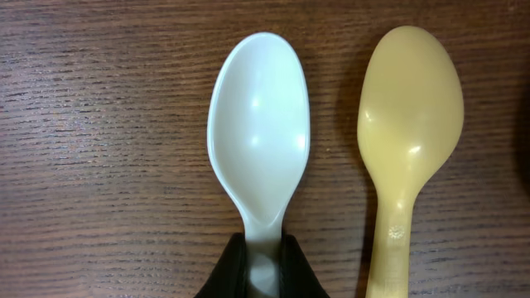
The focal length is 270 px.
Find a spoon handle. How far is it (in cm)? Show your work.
Location: (389, 267)
Opposite edges: (372, 249), (408, 250)
Size in pixels = √((408 - 372)² + (250 - 249)²) = 36 px
Physical size ≈ 1.2 cm
Distance = focal length · physical size / size in pixels = 270 · 1.2 / 36 = 9.0 cm
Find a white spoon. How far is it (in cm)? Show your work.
Location: (258, 116)
Opposite edges: (212, 165), (305, 165)
Size in pixels = 305 - 212 = 93 px
Physical size ≈ 3.0 cm
Distance = focal length · physical size / size in pixels = 270 · 3.0 / 93 = 8.7 cm
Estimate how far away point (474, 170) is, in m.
0.10
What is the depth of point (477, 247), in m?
0.10
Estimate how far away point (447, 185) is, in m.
0.10
